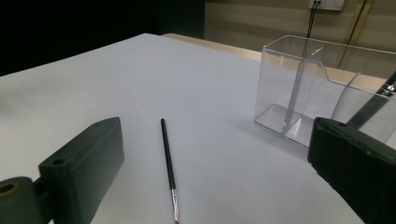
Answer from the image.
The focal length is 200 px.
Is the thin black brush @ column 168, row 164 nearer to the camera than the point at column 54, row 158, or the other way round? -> point at column 54, row 158
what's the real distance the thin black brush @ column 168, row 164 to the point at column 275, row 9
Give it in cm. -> 144.4
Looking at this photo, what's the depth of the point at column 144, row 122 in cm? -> 28.2
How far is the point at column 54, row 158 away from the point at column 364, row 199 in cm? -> 9.7
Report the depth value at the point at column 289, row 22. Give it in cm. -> 131.3
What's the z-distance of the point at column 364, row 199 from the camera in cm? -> 6.4
